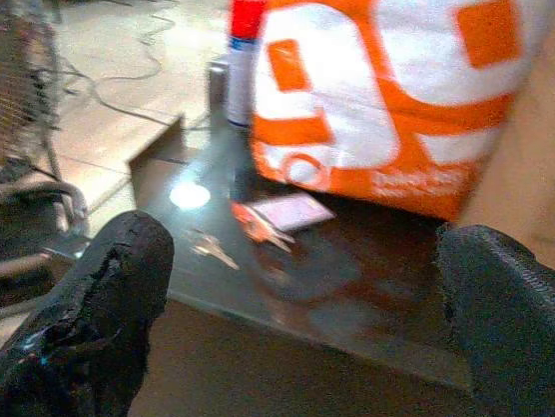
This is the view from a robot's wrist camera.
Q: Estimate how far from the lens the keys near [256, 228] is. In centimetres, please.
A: Estimated at 44.7 centimetres.
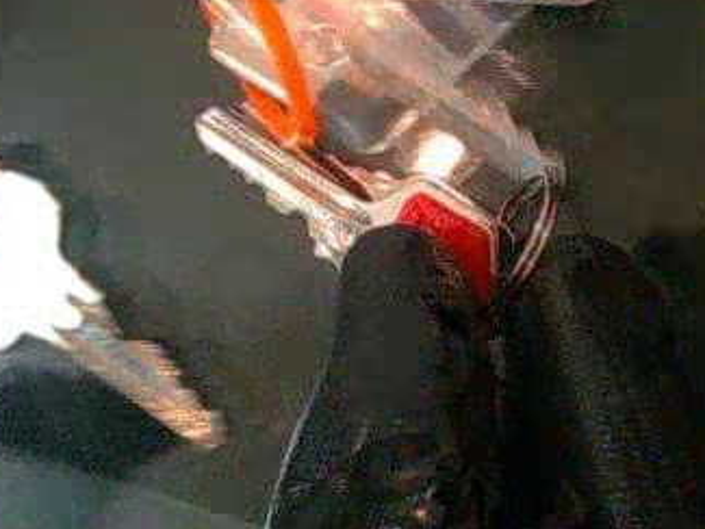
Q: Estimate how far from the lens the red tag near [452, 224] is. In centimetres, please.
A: Estimated at 10.3 centimetres.
